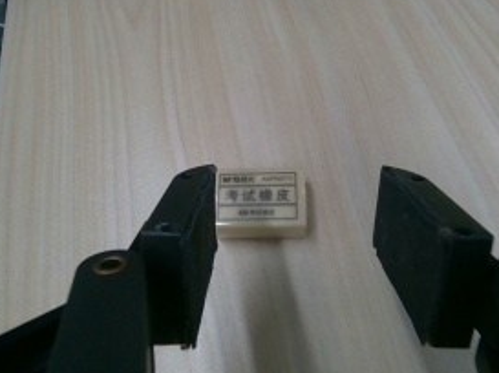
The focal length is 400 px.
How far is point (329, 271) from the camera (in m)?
0.136
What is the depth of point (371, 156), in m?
0.154
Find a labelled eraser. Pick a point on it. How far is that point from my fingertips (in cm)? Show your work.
Where the fingertips would meet: pixel (288, 189), depth ≈ 11.2 cm
Labelled eraser: pixel (262, 194), depth ≈ 13.7 cm
Ahead = object depth − fingertip depth = 13.7 − 11.2 = 2.5 cm
Right of the fingertips ≈ -0.7 cm
Down from the fingertips ≈ 0.3 cm
Total distance = √(ahead² + right² + down²) = √(2.5² + (-0.7)² + 0.3²) = 2.6 cm
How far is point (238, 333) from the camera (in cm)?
12.9
